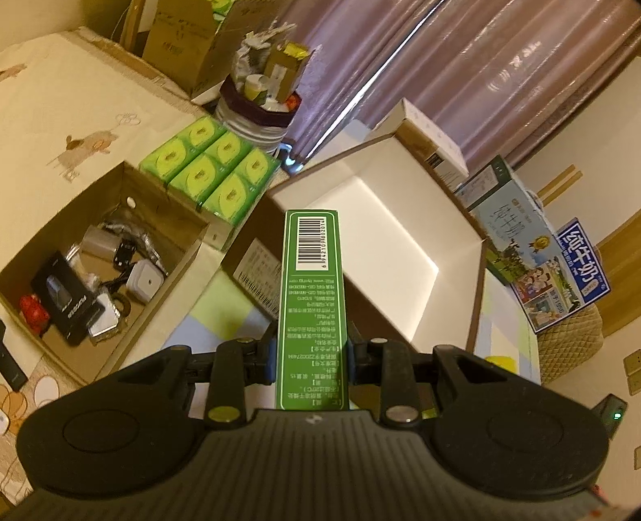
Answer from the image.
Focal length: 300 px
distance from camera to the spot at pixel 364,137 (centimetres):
67.1
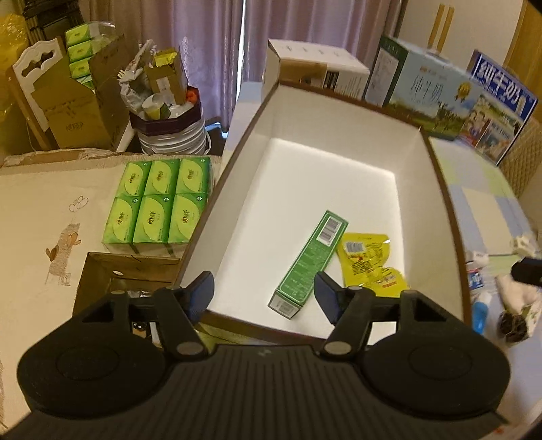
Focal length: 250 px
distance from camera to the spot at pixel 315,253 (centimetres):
25.1
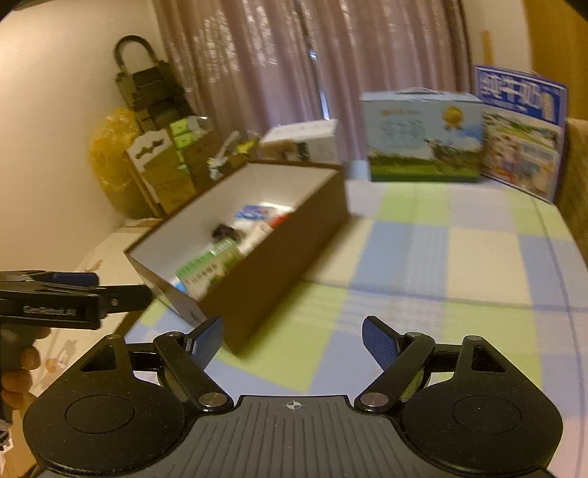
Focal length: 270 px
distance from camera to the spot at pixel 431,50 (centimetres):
96.4
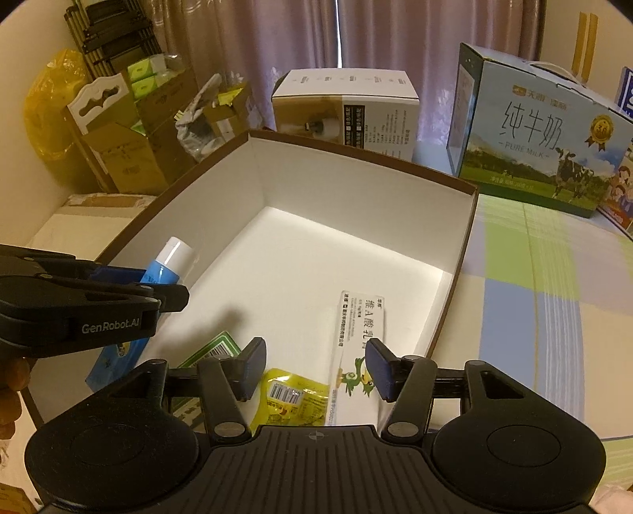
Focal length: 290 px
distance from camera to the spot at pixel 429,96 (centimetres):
108.2
